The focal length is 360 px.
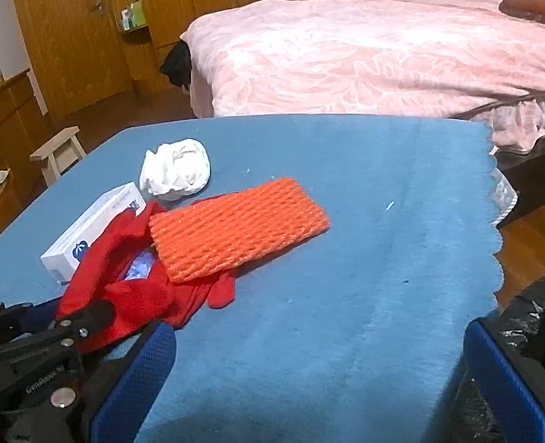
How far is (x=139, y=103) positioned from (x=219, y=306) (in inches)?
116.90

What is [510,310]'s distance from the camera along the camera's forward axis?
16.4 centimetres

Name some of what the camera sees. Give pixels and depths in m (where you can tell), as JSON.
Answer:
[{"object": "orange net", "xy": [237, 227]}, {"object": "red cloth", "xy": [125, 288], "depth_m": 0.223}]

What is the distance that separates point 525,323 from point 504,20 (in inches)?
50.35

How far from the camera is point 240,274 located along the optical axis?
0.875 ft

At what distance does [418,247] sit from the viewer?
247 mm

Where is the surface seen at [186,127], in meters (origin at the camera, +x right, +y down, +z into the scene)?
(-0.135, -0.144, 0.536)

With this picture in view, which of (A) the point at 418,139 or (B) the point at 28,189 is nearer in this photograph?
(A) the point at 418,139

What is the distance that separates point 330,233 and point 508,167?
69.5 centimetres

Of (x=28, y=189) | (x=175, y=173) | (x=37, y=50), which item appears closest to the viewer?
(x=175, y=173)

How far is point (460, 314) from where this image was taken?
197 mm

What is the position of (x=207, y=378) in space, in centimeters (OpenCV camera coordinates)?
(-4.1, 9.4, 20.2)

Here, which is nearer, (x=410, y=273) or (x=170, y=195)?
(x=410, y=273)

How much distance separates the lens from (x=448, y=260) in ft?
0.76

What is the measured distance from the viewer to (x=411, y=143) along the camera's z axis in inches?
14.52

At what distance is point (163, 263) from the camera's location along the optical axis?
0.777 ft

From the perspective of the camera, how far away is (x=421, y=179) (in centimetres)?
31.2

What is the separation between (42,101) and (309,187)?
151.95 inches
